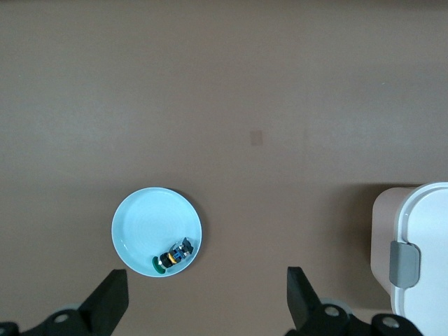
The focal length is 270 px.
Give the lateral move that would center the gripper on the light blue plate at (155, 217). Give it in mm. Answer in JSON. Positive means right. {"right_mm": -138}
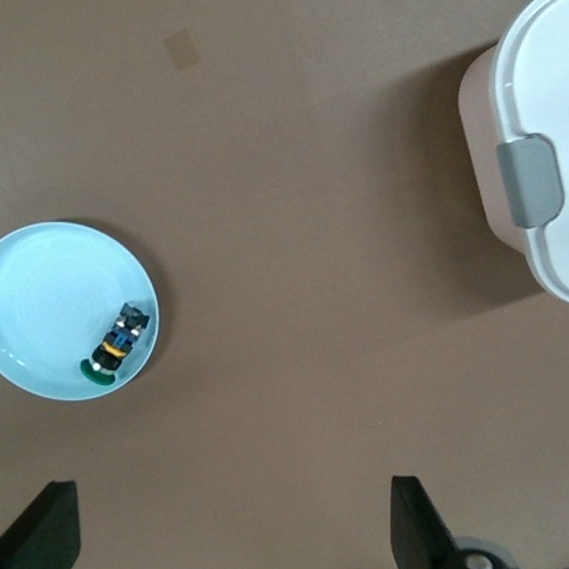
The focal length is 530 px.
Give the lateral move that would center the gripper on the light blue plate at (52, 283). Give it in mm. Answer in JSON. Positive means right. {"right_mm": -210}
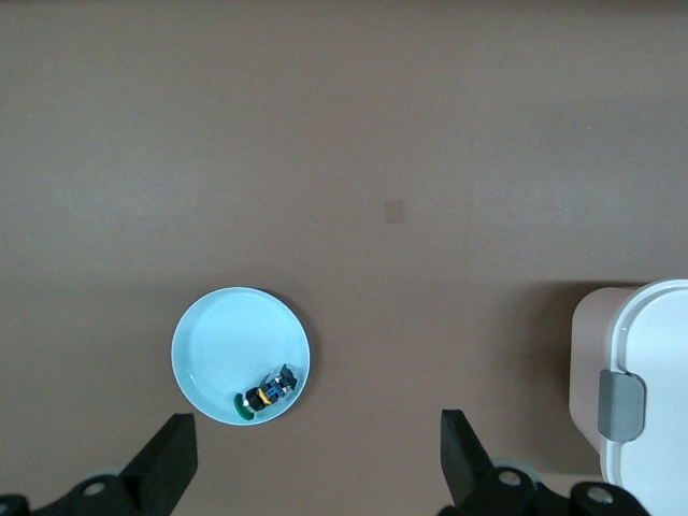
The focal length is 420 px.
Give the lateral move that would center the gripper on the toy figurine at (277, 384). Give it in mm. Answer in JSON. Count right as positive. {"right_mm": -79}
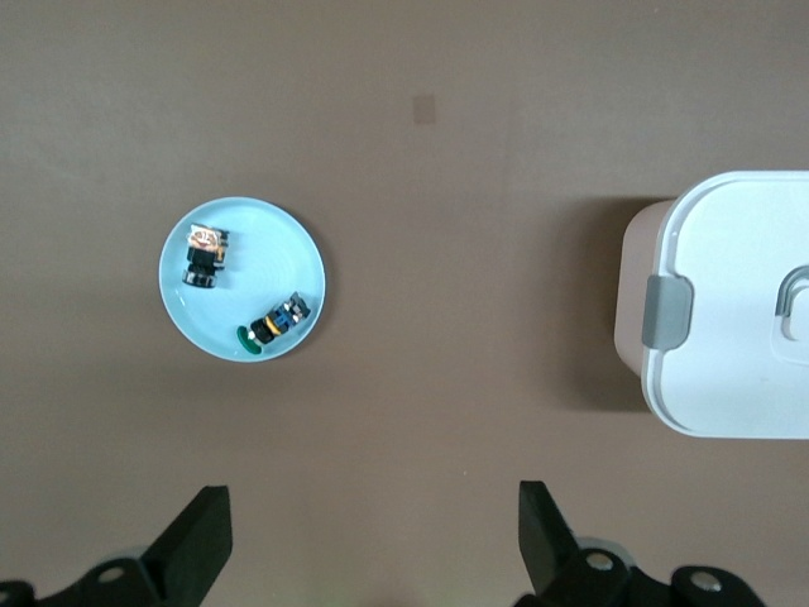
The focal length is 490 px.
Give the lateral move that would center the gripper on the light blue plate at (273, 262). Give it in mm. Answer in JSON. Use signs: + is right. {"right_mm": -144}
